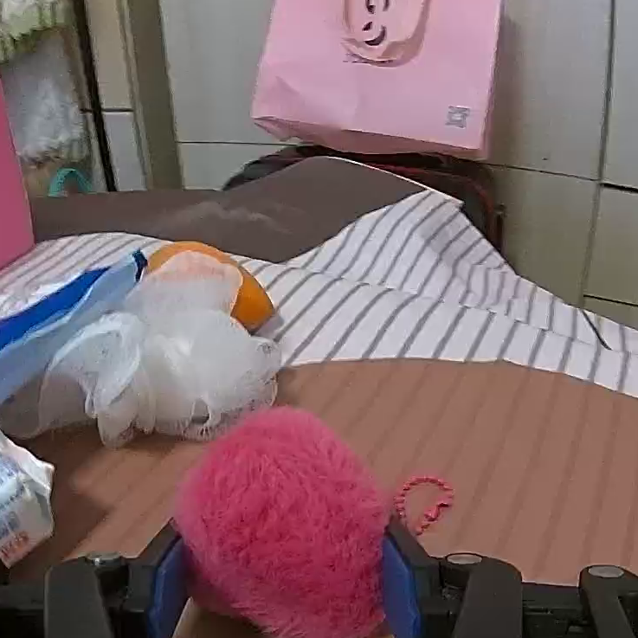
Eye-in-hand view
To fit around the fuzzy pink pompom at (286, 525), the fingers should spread 3.8 cm.
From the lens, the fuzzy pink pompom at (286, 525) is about 10.9 cm away.
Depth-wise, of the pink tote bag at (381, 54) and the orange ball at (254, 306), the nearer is the orange ball.
